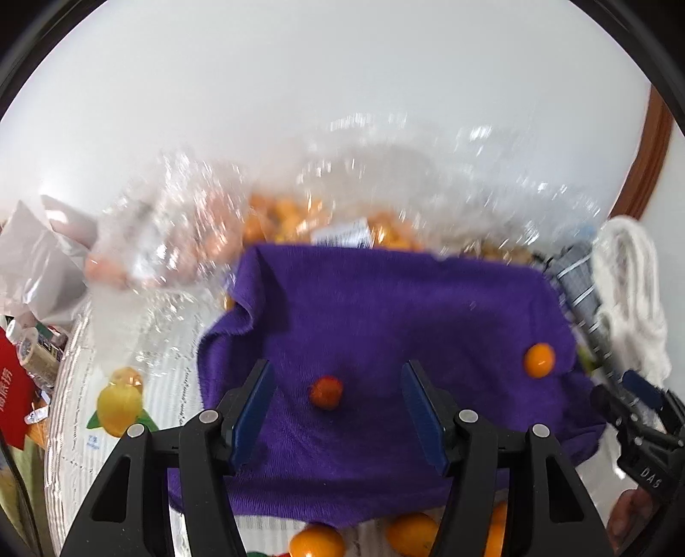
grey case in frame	No
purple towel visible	Yes
